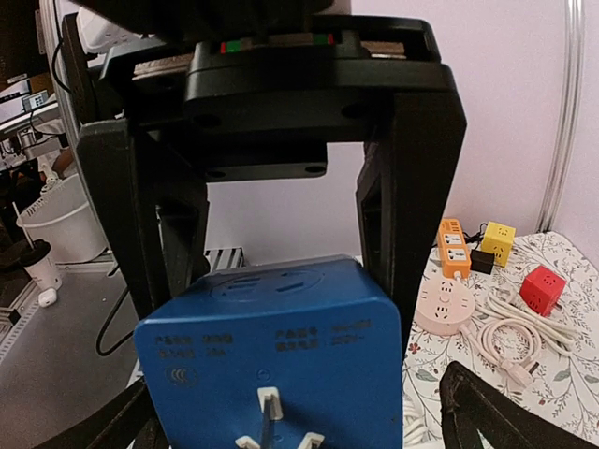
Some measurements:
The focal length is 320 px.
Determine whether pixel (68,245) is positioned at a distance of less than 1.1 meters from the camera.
Yep
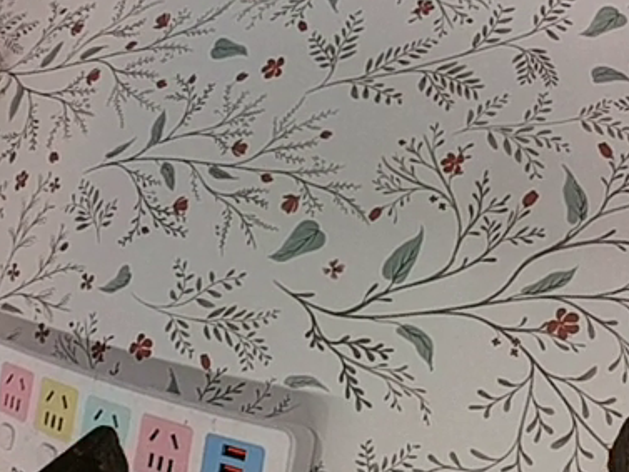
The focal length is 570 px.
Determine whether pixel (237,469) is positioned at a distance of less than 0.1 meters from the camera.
Nope
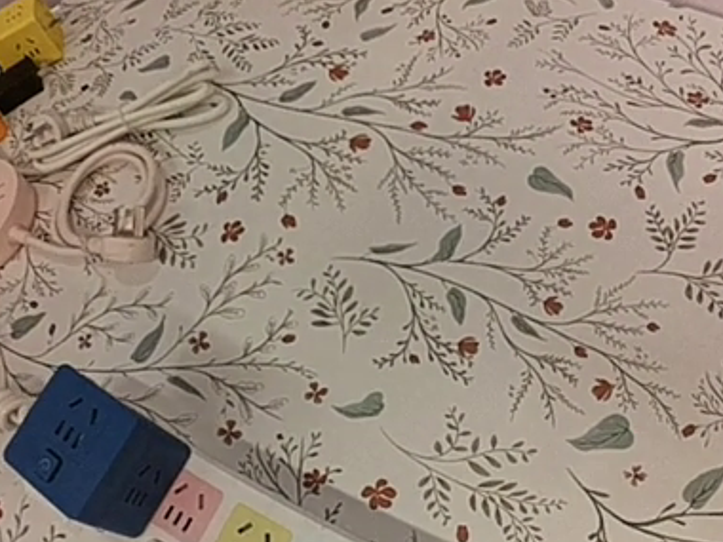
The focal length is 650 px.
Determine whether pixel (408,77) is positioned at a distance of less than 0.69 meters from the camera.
Yep
